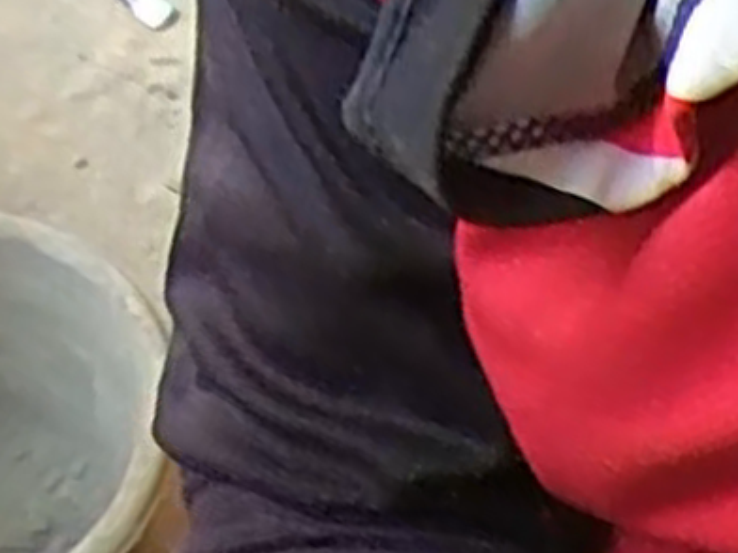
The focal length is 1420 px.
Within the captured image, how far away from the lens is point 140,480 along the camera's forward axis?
606mm

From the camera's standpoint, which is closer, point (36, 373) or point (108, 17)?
point (36, 373)

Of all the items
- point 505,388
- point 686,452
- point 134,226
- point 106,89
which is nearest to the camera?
point 686,452

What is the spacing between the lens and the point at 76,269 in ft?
2.214

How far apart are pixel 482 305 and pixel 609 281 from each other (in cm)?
3.3

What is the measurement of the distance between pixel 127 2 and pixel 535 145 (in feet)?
2.817

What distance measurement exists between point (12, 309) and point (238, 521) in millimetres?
420

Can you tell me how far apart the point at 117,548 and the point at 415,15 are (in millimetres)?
449

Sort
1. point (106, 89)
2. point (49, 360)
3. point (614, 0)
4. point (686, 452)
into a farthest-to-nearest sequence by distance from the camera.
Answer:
point (106, 89), point (49, 360), point (686, 452), point (614, 0)

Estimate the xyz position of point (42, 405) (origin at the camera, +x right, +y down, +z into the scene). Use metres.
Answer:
(-0.172, 0.068, 0.757)

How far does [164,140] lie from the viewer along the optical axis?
93.2 centimetres

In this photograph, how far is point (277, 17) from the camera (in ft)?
0.902

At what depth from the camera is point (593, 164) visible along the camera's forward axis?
20.6 cm

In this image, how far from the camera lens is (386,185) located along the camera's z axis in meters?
0.279

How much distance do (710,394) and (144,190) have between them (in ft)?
2.348

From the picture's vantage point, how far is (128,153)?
3.047 ft

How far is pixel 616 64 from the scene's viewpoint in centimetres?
20.1

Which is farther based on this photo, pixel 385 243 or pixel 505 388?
pixel 385 243

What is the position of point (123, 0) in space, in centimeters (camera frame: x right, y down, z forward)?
(-17.3, -19.5, 102.9)

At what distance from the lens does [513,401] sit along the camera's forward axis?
9.89 inches

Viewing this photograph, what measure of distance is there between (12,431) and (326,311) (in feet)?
1.673

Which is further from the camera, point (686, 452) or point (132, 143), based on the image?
point (132, 143)

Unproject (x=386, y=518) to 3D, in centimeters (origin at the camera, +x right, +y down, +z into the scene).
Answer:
(0.4, 5.1, 29.7)
